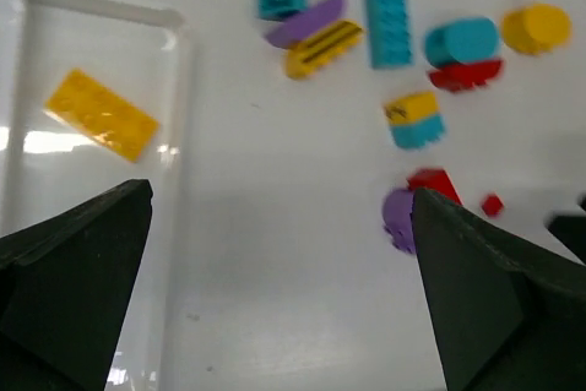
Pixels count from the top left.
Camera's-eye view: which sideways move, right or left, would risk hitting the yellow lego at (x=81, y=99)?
left
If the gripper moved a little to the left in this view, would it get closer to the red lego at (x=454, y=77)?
no
